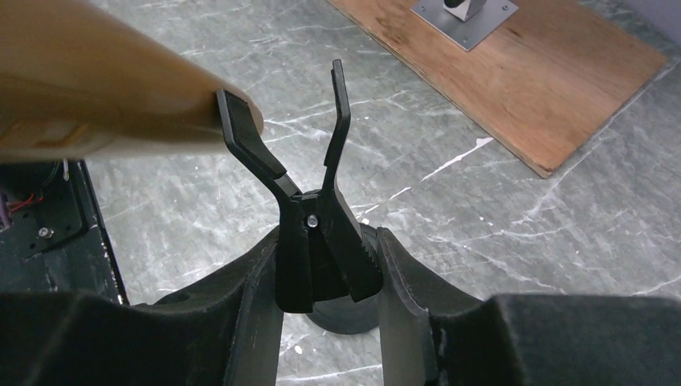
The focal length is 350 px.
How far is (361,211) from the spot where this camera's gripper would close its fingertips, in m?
0.229

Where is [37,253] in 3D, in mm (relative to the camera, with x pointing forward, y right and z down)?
(375, -337, 68)

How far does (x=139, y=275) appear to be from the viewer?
0.367 metres

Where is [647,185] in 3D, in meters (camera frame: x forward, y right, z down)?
(0.368, 0.322, -0.007)

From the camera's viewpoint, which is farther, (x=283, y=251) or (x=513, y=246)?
(x=513, y=246)

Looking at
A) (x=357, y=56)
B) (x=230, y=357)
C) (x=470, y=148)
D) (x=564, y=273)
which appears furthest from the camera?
(x=357, y=56)

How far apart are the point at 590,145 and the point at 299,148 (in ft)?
1.086

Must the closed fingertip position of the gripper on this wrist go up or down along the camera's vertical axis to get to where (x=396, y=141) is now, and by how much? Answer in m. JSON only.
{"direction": "up", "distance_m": 0.076}

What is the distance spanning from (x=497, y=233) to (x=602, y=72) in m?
0.239

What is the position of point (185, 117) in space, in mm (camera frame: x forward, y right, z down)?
(99, -46, -21)

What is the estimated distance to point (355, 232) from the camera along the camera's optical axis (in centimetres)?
10.8

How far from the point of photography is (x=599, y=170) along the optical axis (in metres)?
0.377

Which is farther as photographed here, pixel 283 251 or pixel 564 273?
pixel 564 273

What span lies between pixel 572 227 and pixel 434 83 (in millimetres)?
220

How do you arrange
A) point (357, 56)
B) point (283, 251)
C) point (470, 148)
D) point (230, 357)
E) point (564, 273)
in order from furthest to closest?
point (357, 56), point (470, 148), point (564, 273), point (283, 251), point (230, 357)

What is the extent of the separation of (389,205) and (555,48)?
0.940ft

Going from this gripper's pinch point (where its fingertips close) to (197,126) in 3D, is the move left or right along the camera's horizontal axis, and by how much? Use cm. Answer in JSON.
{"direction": "left", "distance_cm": 4.0}

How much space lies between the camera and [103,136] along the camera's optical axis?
0.083 m

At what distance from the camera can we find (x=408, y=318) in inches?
2.51

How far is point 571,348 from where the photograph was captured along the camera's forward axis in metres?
0.030

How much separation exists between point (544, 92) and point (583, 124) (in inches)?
2.19

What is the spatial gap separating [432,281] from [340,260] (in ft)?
0.105

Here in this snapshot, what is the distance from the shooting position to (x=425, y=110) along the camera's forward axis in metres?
0.417

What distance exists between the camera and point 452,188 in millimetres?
381

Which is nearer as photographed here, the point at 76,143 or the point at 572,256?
the point at 76,143

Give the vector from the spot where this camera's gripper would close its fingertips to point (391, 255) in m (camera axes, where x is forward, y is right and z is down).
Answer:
(-0.042, 0.020, 0.001)

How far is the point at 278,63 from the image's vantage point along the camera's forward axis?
1.497 feet
